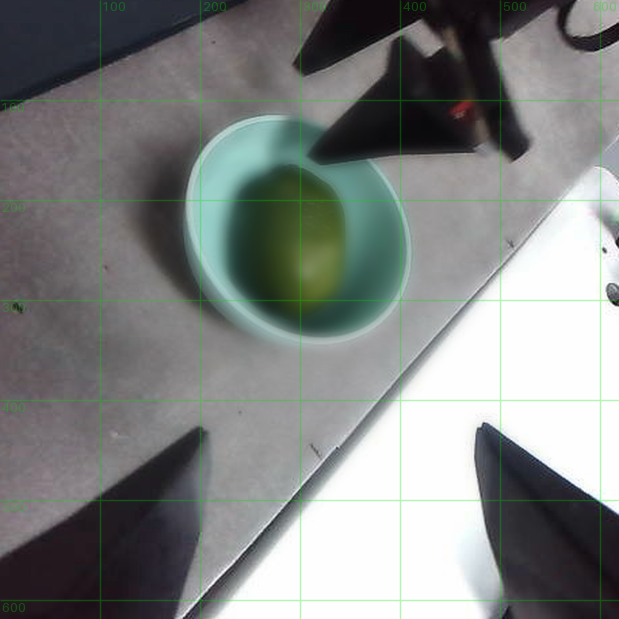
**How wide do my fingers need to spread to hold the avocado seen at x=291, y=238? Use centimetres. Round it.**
Around 5 centimeters.

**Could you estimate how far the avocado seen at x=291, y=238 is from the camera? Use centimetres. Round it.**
Around 30 centimeters.

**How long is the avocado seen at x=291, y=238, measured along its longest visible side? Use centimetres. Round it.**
Around 8 centimeters.

